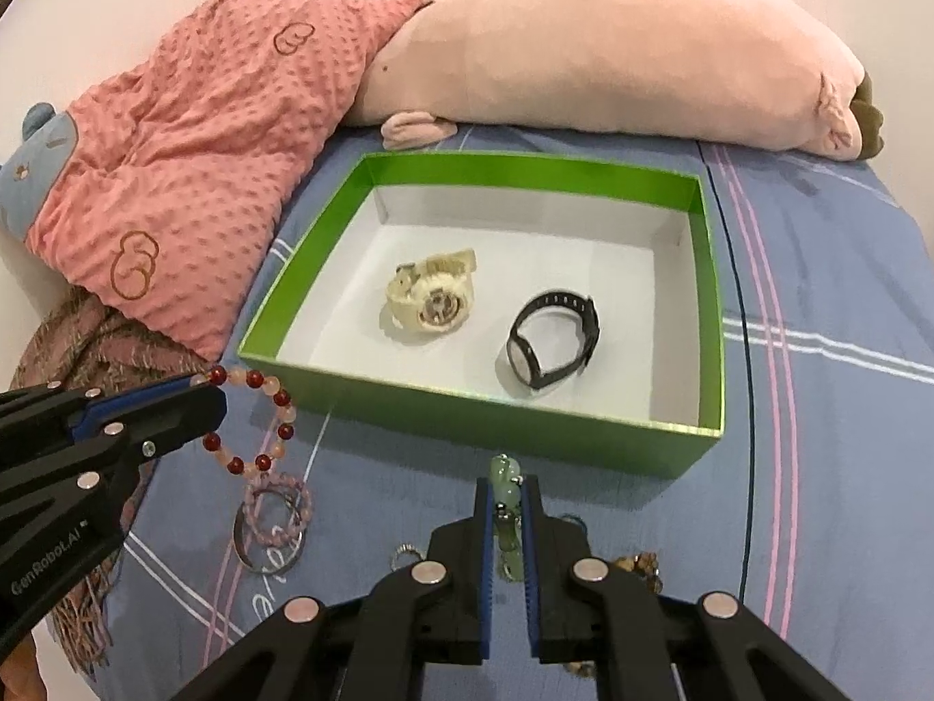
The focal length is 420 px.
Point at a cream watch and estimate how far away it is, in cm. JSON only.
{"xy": [431, 296], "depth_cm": 27.1}
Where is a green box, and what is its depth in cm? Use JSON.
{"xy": [465, 416], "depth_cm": 21.6}
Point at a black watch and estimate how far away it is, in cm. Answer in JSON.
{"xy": [522, 358], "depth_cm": 25.8}
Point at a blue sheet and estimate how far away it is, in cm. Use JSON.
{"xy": [859, 518], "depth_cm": 20.7}
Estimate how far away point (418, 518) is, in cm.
24.0
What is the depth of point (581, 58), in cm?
33.0
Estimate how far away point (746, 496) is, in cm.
22.9
